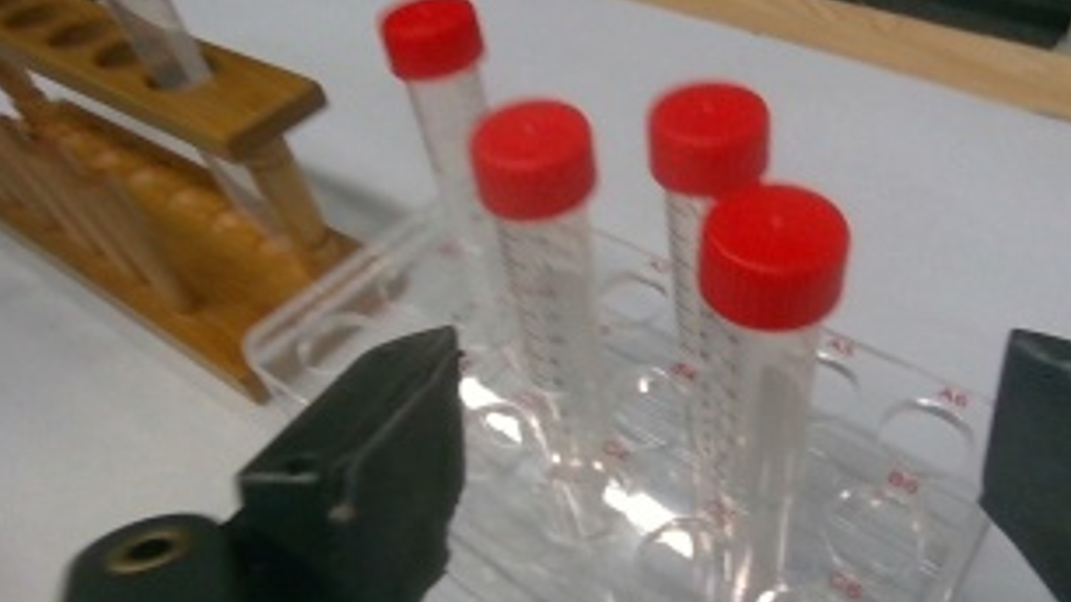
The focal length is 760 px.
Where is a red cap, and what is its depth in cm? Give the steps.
Position in the image: (778, 239)
Opposite edges: (701, 259), (845, 259)
Span in the image = 845 - 701 = 144 px
True span: about 1.9 cm
Depth = focal length * true span / span in the image = 760 * 1.9 / 144 = 10.0 cm
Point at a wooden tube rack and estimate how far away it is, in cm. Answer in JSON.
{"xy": [113, 204], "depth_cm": 23.0}
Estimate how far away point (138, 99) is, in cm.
22.8
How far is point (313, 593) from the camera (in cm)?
6.5
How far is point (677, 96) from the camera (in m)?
0.130
